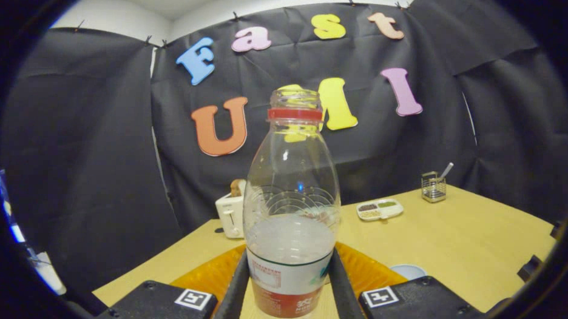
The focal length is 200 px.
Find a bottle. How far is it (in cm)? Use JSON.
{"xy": [293, 189], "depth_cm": 10.1}
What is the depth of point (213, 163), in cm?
87.1
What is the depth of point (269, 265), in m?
0.102
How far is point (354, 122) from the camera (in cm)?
80.6
